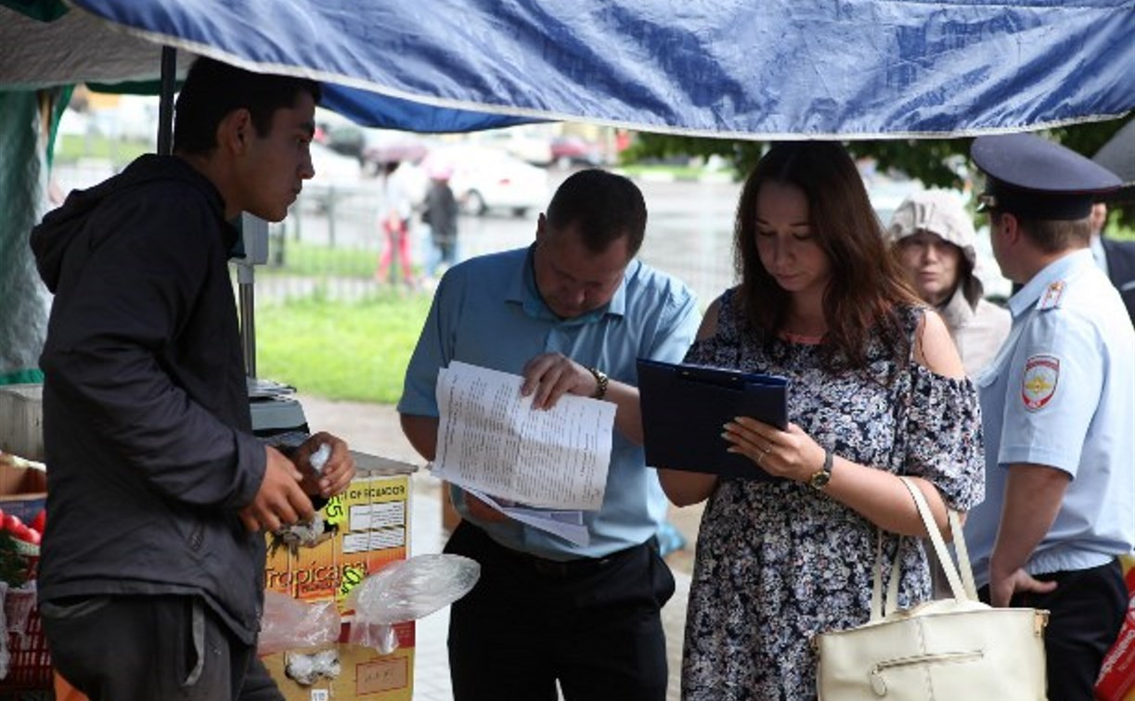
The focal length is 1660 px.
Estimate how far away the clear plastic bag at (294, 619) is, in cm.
396.3
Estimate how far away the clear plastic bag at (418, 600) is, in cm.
402.7
